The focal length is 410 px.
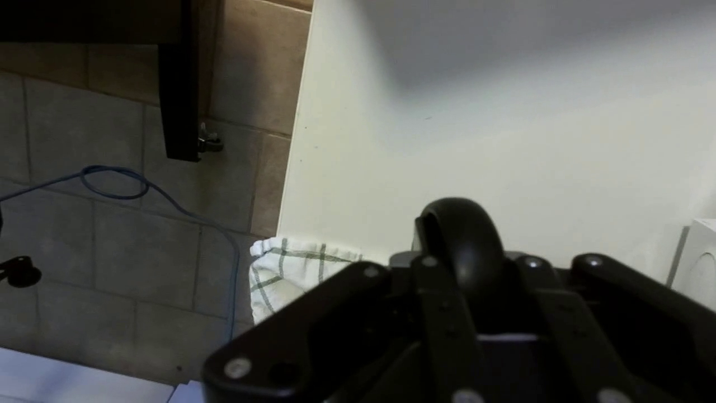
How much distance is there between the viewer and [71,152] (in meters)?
1.136

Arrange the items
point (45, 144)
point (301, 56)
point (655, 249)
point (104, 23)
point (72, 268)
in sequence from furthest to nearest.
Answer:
1. point (72, 268)
2. point (45, 144)
3. point (301, 56)
4. point (104, 23)
5. point (655, 249)

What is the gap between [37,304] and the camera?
4.386 ft

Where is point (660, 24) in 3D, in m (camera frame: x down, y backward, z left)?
(-0.130, -0.298, -0.217)

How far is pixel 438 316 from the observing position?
0.094 meters

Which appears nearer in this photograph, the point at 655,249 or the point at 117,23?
the point at 655,249

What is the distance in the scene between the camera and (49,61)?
41.25 inches

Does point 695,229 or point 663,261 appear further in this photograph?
point 663,261

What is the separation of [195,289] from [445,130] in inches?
46.55

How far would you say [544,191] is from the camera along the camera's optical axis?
0.345 m

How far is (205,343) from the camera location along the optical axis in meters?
1.374

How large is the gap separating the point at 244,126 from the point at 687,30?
0.972 meters

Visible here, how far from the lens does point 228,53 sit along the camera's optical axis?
1031 millimetres

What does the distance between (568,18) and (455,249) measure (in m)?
0.254

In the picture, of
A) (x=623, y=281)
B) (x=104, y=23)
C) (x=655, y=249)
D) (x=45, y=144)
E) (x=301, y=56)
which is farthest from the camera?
(x=45, y=144)

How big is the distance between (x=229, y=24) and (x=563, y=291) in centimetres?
108.1

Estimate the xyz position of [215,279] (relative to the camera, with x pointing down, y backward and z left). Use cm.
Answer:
(23.6, -128.0, 45.6)

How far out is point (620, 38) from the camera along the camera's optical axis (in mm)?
303

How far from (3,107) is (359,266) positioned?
1389 mm

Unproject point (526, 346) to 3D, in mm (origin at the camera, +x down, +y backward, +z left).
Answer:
(31, -90, -36)

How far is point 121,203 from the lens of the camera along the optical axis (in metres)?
1.195

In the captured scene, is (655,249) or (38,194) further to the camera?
(38,194)

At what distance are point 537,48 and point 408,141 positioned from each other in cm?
11.8
